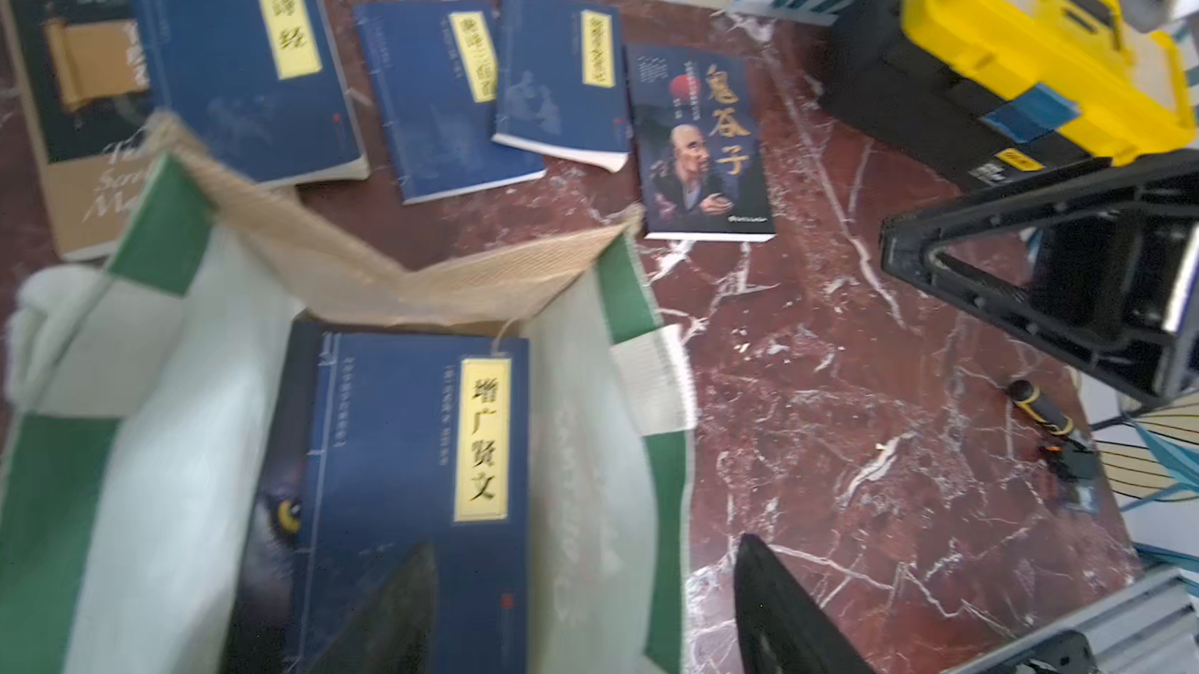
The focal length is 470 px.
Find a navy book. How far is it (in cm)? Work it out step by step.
Location: (429, 49)
Endpoints: (426, 0), (474, 190)
Span in the image = sqrt((474 - 426)^2 + (190 - 0)^2) = 196 px
Actual span: about 18.8 cm
Distance from the camera = focal length * actual span / span in the image = 470 * 18.8 / 196 = 45.1 cm
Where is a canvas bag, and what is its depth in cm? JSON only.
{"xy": [148, 344], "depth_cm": 15.1}
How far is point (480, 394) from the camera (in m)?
0.31
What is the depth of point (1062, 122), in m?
0.50
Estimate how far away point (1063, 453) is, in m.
0.55
